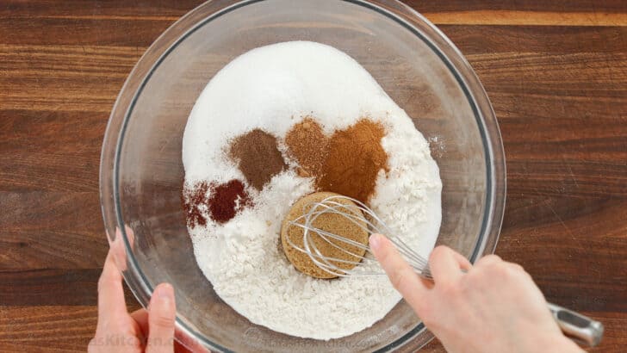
Input: Depth estimate for the metal whisk @ x=413, y=257, please.
A. 0.231 m B. 0.132 m C. 0.709 m D. 0.405 m
Output: D
Input: What's the z-distance of the white flour @ x=257, y=227 from the camera?
A. 0.416 m B. 0.214 m C. 0.810 m D. 0.110 m
Output: A
Input: Tell me the distance from the viewpoint to the brown sugar mound @ x=320, y=243.
A. 0.218 m B. 0.054 m C. 0.436 m D. 0.109 m
Output: C
